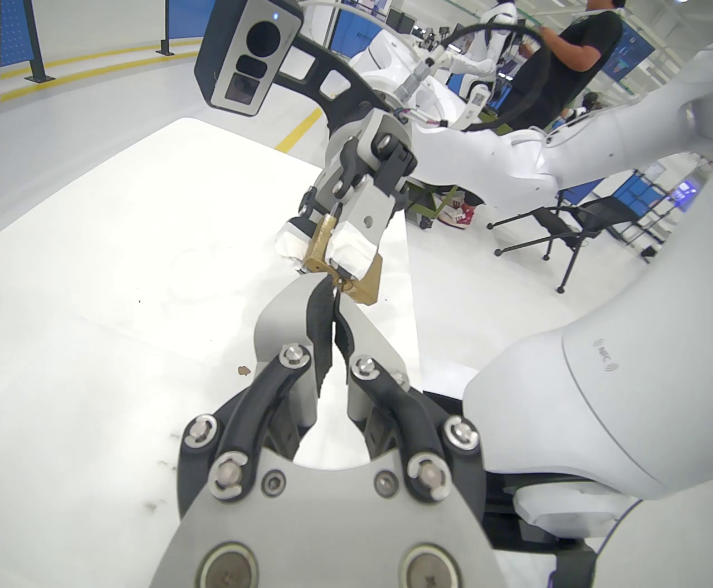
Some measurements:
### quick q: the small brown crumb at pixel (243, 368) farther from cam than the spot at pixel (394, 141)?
Yes

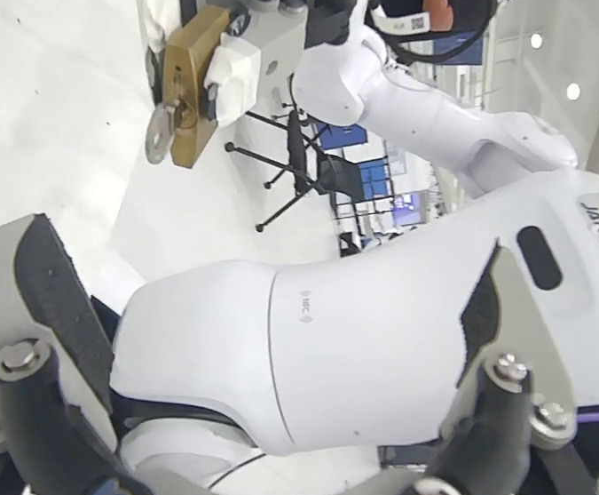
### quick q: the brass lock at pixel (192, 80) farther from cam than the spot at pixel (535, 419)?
Yes

